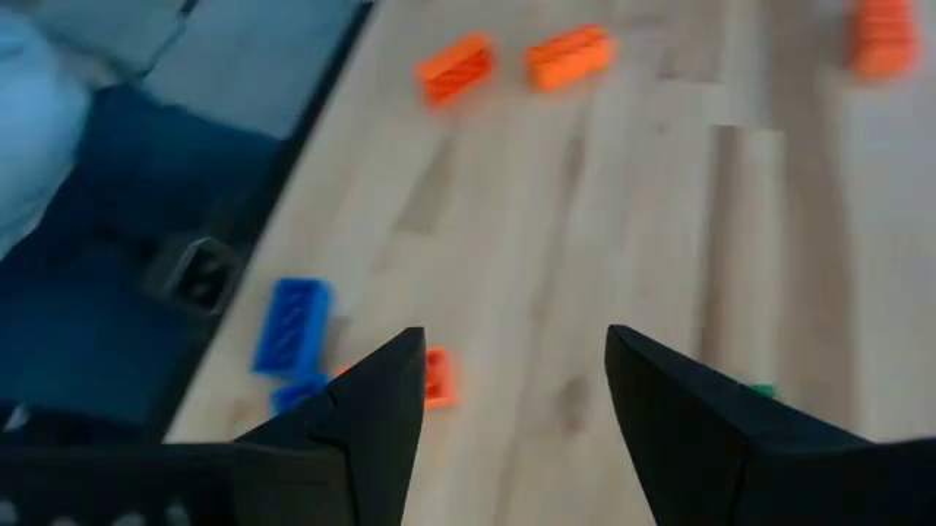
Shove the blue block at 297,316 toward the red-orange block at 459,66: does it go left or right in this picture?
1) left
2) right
2)
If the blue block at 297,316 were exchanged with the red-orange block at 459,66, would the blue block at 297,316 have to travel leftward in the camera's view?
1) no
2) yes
1)
